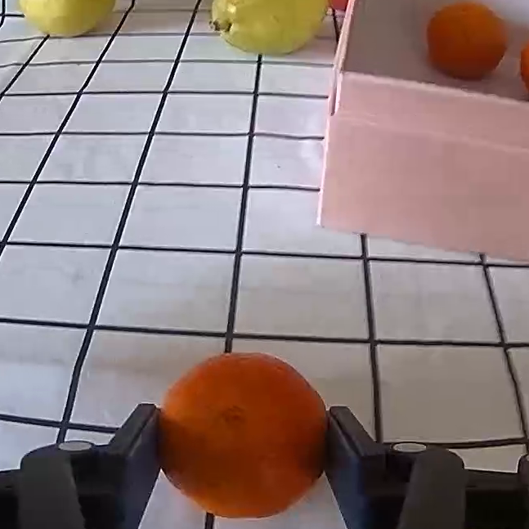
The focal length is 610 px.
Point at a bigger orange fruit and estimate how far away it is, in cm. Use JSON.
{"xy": [242, 433], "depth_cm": 11.9}
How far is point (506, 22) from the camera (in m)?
0.322
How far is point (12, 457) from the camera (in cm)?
16.8
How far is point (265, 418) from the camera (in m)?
0.121
